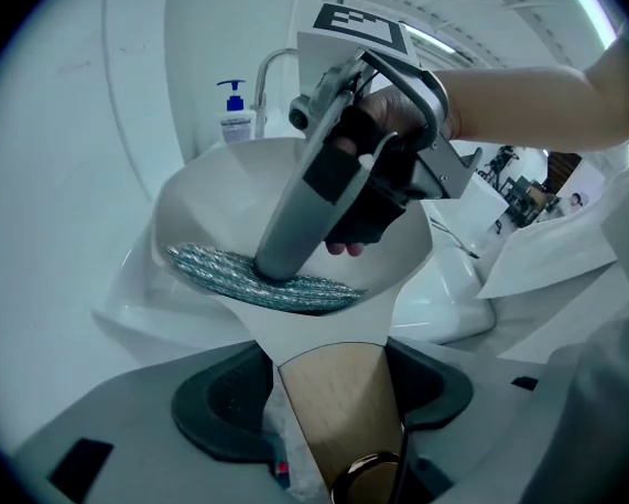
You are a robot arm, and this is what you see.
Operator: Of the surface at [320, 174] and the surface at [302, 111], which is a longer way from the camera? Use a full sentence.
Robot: Between the surface at [302, 111] and the surface at [320, 174], the one that lies farther from the camera is the surface at [302, 111].
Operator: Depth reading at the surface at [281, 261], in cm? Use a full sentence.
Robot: The camera's distance to the surface at [281, 261] comes out to 8.6 cm.
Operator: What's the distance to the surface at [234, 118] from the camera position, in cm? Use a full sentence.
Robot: Relative to the camera, the surface at [234, 118] sits at a depth of 24.1 cm.
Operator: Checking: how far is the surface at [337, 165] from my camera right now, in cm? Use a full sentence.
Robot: The surface at [337, 165] has a depth from the camera of 7.1 cm.
